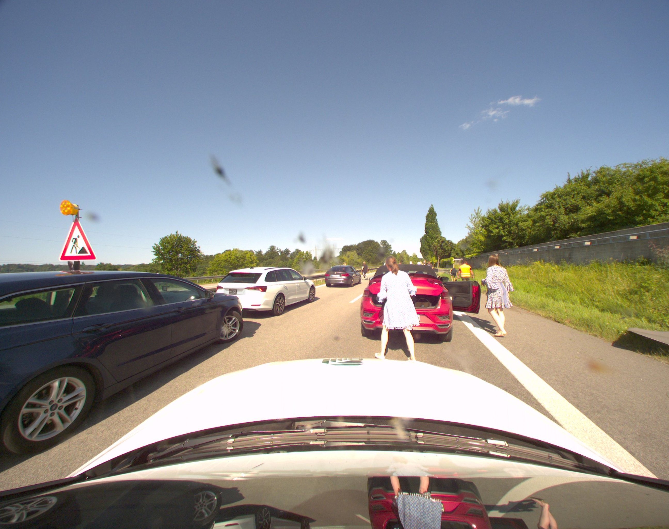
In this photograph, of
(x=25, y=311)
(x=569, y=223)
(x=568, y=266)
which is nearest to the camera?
(x=25, y=311)

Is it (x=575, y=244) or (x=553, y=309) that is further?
(x=575, y=244)

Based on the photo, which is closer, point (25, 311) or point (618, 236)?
point (25, 311)

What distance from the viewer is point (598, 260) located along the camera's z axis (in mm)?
11044

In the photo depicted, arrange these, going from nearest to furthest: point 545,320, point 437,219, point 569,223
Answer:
1. point 545,320
2. point 569,223
3. point 437,219

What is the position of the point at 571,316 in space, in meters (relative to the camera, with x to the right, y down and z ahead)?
(6.13, 1.38, 6.59)

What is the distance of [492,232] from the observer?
2562 cm

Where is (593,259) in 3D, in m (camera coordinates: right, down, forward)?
(12.41, -0.16, 12.22)

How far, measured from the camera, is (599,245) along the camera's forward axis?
11846 millimetres

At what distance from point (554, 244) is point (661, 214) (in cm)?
512

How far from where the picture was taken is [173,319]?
347 cm

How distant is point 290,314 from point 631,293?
1070cm

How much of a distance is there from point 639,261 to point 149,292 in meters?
15.6

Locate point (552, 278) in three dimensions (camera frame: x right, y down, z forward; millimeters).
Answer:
(11190, 781, 13125)

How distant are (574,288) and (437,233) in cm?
4973

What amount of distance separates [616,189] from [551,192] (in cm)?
404

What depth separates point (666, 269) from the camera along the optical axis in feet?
26.2

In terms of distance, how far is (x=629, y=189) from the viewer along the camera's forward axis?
1132cm

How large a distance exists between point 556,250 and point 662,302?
9.61m

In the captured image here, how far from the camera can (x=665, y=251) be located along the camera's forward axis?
8.13m

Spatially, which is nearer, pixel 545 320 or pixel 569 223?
pixel 545 320

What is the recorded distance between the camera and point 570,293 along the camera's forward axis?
405 inches

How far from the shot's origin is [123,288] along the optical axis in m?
3.38
